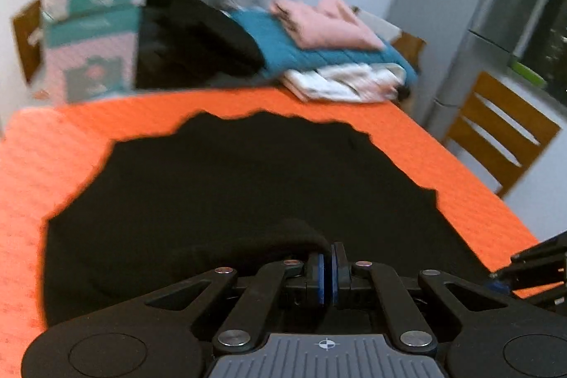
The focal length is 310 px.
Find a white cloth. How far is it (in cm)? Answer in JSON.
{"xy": [350, 83], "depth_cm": 62.9}
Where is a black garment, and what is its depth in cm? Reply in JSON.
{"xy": [235, 193], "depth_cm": 33.5}
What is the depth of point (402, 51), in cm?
115.9
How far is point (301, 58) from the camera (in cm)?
56.5
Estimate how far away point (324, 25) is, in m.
0.571
